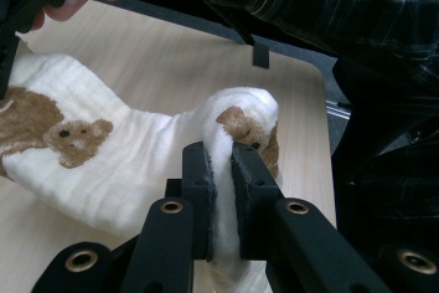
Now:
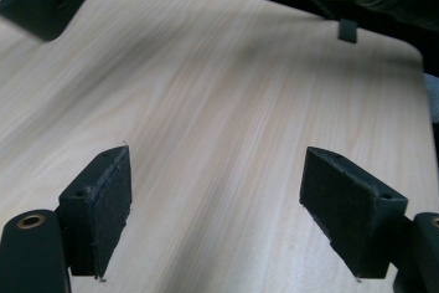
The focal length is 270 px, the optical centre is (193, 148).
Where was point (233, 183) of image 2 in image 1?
hidden
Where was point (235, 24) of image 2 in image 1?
[153, 56]
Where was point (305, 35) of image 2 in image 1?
[223, 62]
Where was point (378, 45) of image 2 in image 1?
[288, 66]
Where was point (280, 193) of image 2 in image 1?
hidden
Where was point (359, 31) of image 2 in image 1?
[270, 55]
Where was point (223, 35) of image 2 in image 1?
[143, 70]
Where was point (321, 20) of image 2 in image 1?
[237, 45]
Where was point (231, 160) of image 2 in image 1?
hidden
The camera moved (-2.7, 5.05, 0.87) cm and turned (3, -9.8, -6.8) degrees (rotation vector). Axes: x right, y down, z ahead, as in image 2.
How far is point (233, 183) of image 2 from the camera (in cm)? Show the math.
Same point in image 1: hidden, so can't triangulate
Estimated depth ≈ 18.5 cm
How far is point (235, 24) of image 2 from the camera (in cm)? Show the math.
Same point in image 1: (153, 56)
Lens distortion: small
Without the rotation = (153, 56) rotated by (-3, 9.8, 6.8) degrees = (210, 71)
Shift in y = 71 - 24 = 47 px
Pixels from centre = 71 - 148 = -77 px
Depth = (focal length · move down - pixels from centre · move ahead) / shift = (270 · 5.05 - (-77) · 0.87) / 47 = (1363.5 - (-66.99)) / 47 = 1430.49 / 47 = 30.4 cm
